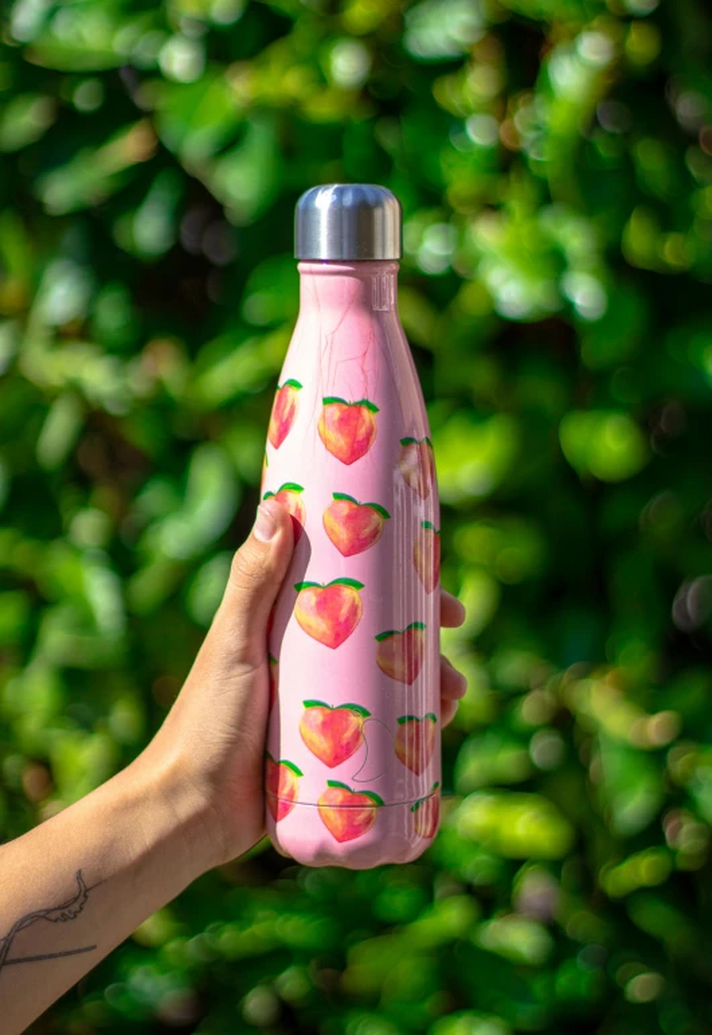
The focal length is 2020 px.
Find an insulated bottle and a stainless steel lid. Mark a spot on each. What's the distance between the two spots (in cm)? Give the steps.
Insulated bottle: pixel (353, 555), depth ≈ 78.5 cm
Stainless steel lid: pixel (347, 223), depth ≈ 77.2 cm
Difference in the image plane ≈ 12.7 cm
Depth difference = 78.5 - 77.2 = 1.3 cm
Distance = √(difference in the image plane² + depth difference²) = √(12.7² + 1.3²) = 12.8 cm
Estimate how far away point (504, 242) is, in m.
0.924
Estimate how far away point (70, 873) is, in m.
0.814
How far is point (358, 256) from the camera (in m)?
0.776
